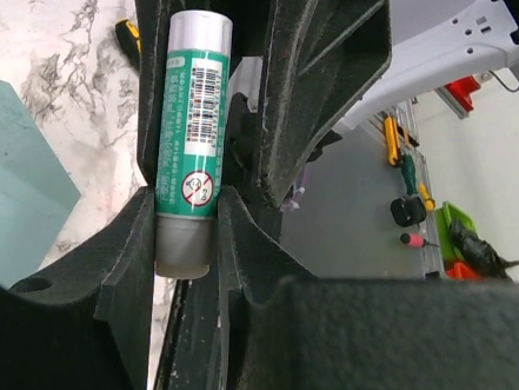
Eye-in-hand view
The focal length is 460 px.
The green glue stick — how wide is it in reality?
0.018 metres

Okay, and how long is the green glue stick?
0.078 metres

